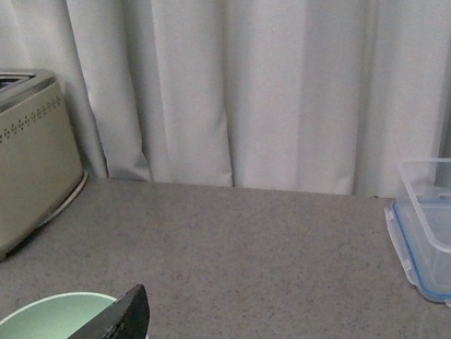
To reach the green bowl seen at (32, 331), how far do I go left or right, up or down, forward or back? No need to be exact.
left by 220 millimeters / down by 209 millimeters / forward by 181 millimeters
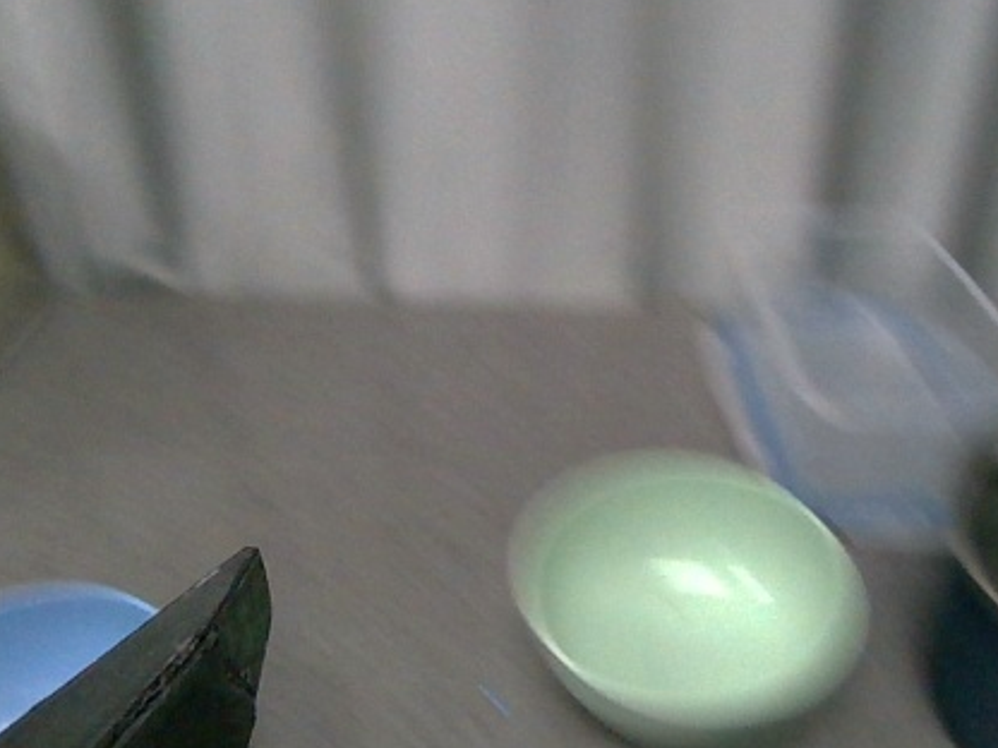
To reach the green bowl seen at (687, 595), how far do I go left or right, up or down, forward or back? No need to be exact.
right by 46 millimeters / down by 242 millimeters / forward by 247 millimeters
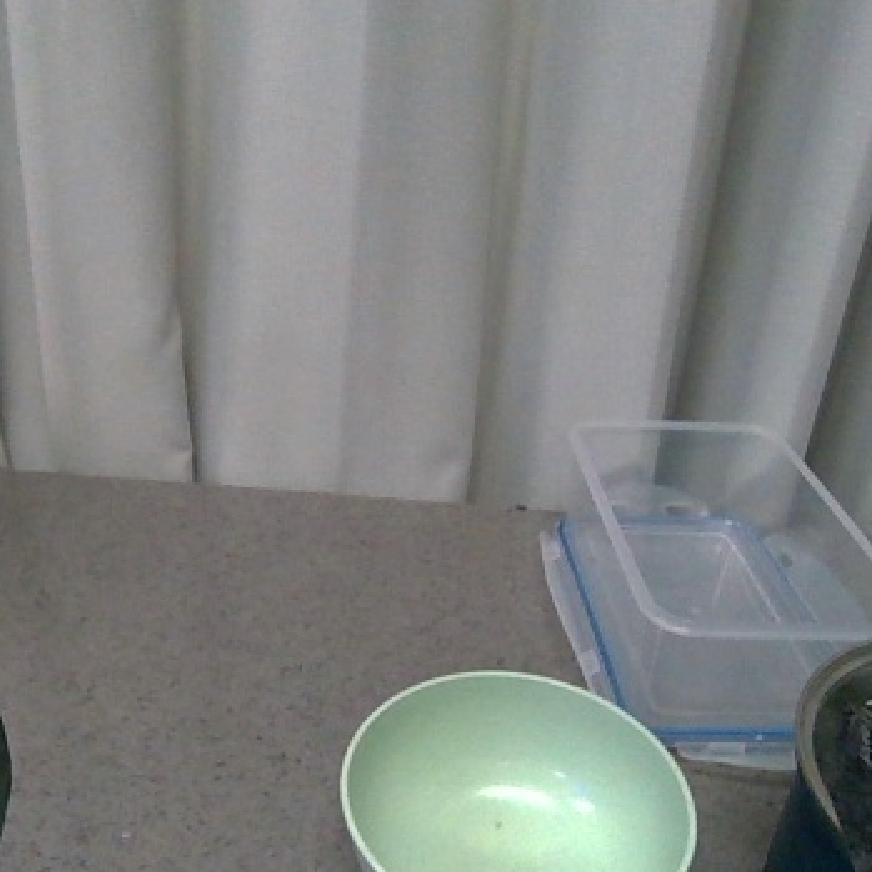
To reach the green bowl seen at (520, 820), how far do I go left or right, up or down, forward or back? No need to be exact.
right by 79 millimeters / down by 263 millimeters / forward by 230 millimeters
